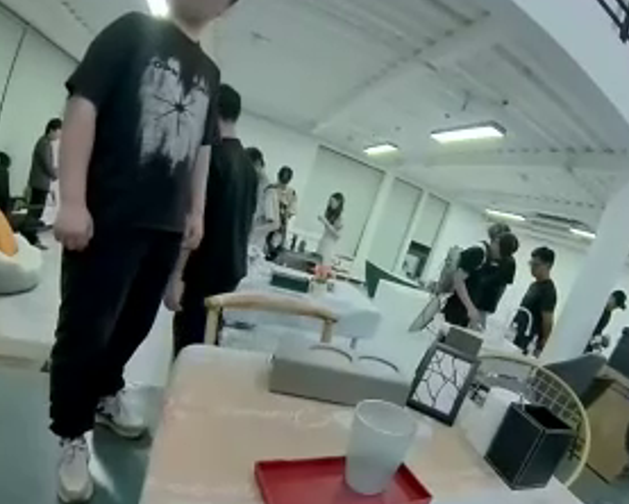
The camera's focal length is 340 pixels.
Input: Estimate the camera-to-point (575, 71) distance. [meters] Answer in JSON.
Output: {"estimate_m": 1.76}
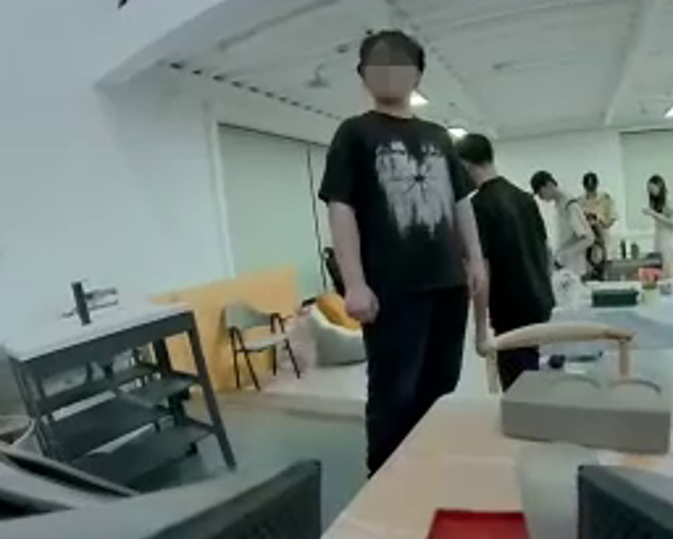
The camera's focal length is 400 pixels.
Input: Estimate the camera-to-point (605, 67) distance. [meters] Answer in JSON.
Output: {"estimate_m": 3.24}
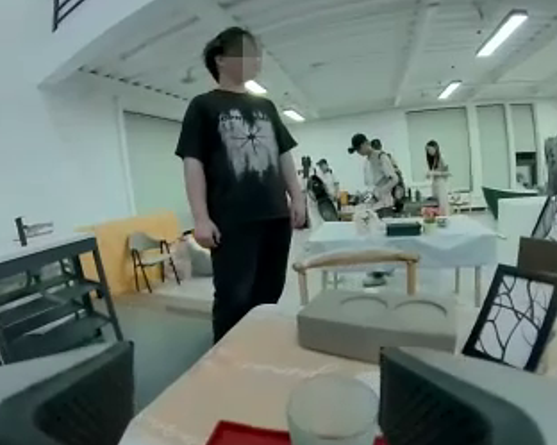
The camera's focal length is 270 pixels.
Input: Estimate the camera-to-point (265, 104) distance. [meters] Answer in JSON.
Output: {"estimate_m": 1.16}
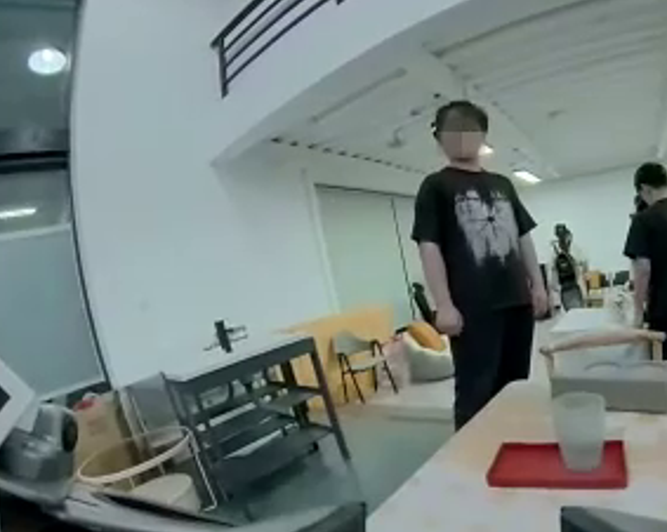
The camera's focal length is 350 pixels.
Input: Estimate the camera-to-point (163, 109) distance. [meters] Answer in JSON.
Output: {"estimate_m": 3.15}
